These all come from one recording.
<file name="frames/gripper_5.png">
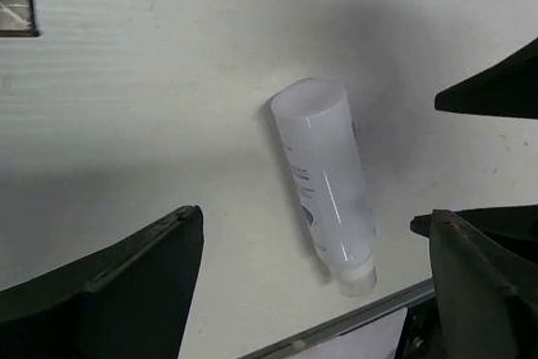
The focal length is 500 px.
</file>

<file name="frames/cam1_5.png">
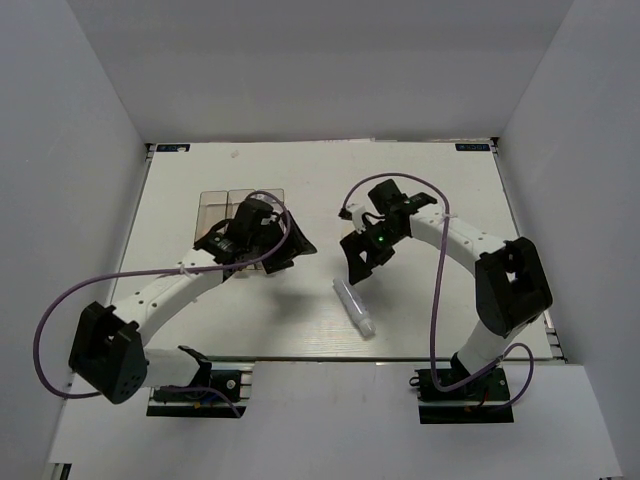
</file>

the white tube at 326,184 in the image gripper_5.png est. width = 4.3 centimetres.
